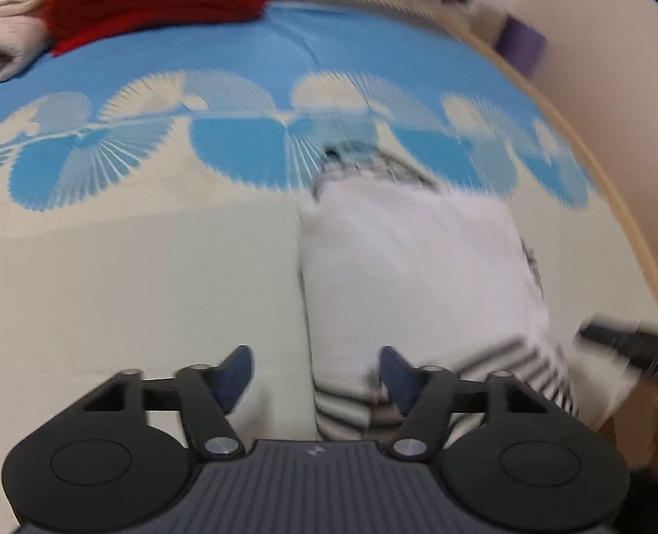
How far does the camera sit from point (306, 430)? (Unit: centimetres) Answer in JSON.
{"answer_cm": 21.1}
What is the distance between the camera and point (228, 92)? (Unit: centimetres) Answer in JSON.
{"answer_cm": 41.1}
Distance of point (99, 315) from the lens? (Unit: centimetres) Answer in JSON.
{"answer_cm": 21.4}
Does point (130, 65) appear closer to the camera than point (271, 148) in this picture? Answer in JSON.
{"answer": false}
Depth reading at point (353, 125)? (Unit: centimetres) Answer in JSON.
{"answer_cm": 42.8}
